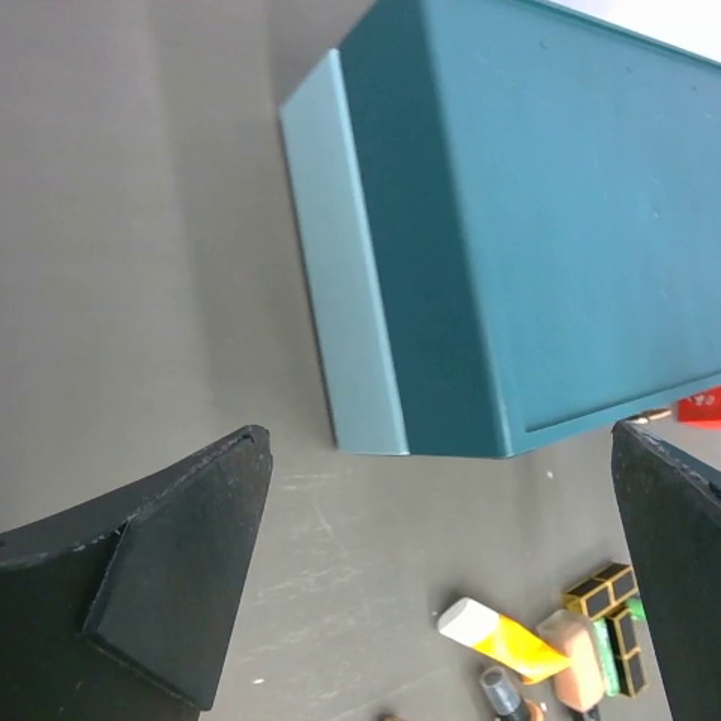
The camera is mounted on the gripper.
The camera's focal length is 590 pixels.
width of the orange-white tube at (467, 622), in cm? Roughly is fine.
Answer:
~3 cm
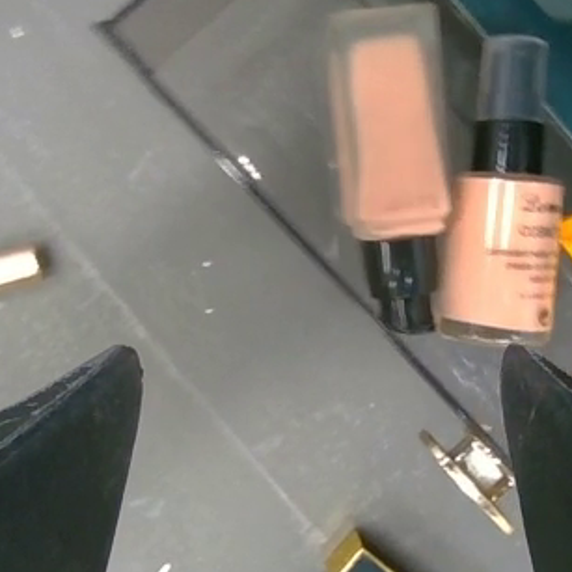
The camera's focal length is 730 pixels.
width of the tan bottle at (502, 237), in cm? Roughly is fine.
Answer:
~3 cm
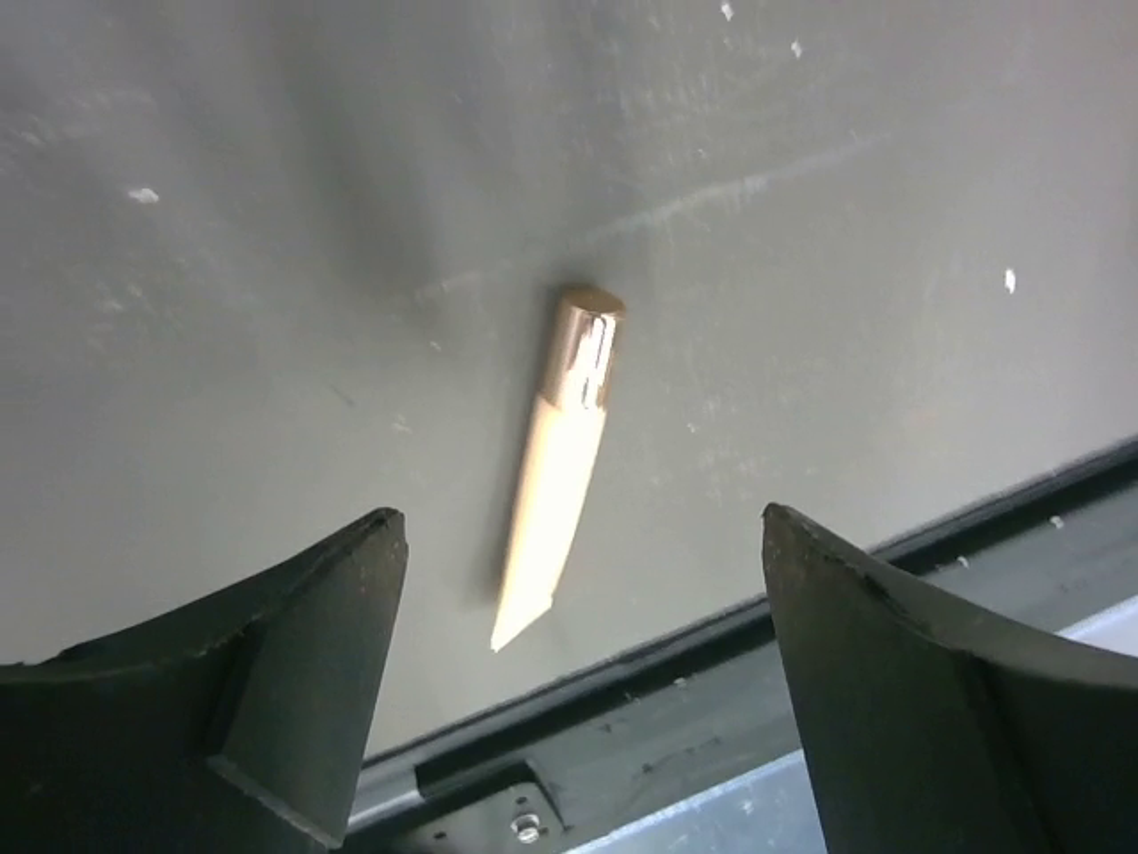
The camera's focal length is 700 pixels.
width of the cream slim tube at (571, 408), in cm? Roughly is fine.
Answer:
~2 cm
